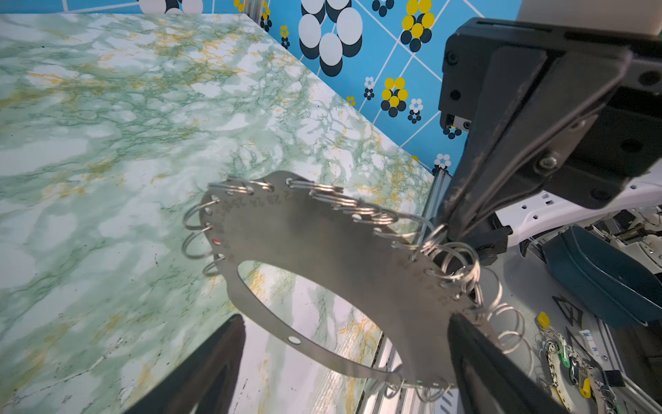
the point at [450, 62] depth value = 5 in
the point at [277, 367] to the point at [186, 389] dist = 9 in
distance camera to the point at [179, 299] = 10 in
